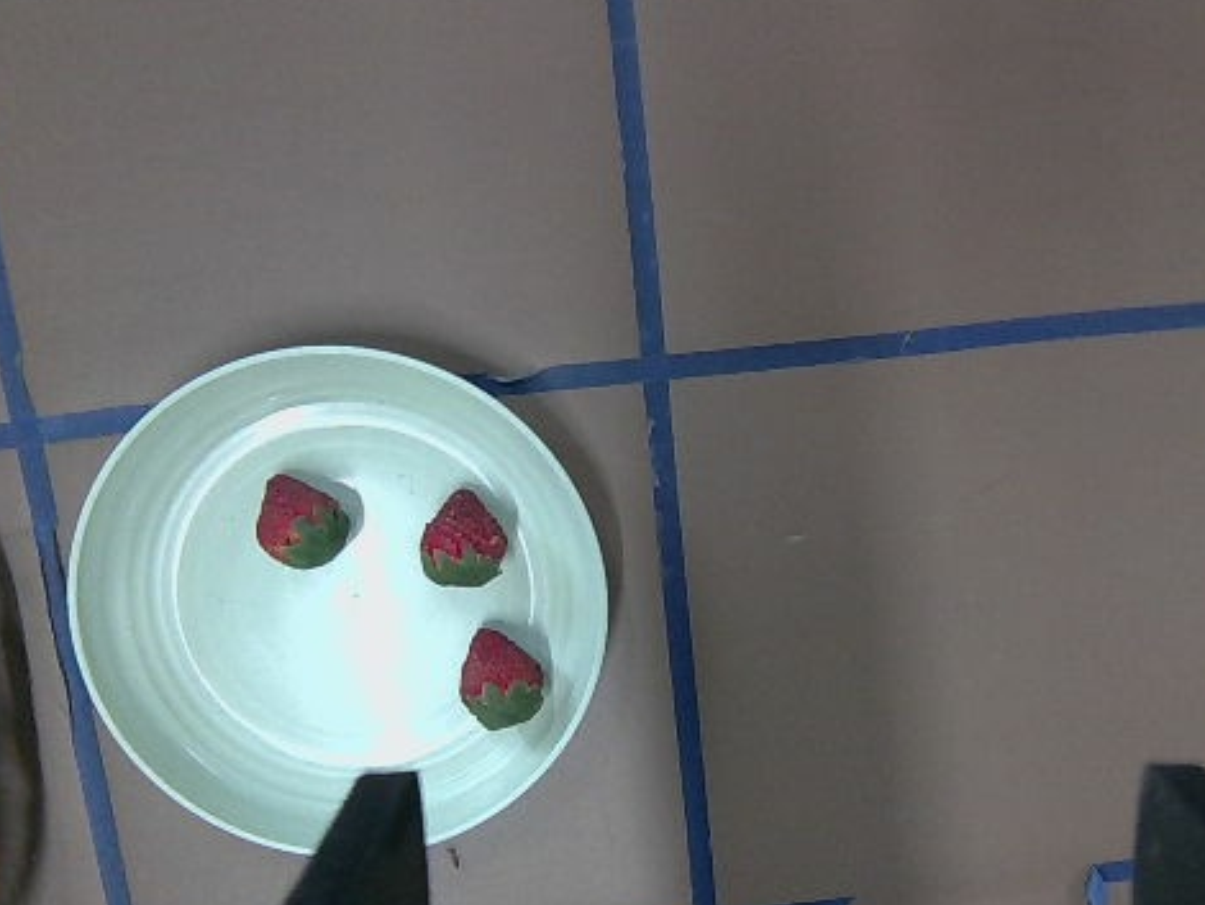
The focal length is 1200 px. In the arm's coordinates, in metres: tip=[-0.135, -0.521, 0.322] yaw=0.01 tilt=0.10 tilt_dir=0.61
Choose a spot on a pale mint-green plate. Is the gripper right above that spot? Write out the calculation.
Pale mint-green plate: at (252, 680)
Where the gripper would land: (675, 488)
Offset right in the picture ≈ -0.168 m
Offset up in the picture ≈ -0.071 m
Picture right, in the arm's axes = (cos(yaw), sin(yaw)) = (cos(0.01), sin(0.01)) = (1.000, 0.010)
Picture up, in the arm's axes = (-sin(yaw), cos(yaw)) = (-0.010, 1.000)
Move = offset right × picture right + offset up × picture up = -0.168 × (1.000, 0.010) + (-0.071) × (-0.010, 1.000) = (-0.167, -0.073) m
New position = tip + move = (-0.135, -0.521) + (-0.167, -0.073) = (-0.302, -0.594) m
Length of the move = √((-0.167)² + (-0.073)²) = 0.182 m
Lined up (within 0.02 m)? 0.182 ≥ 0.02, so no
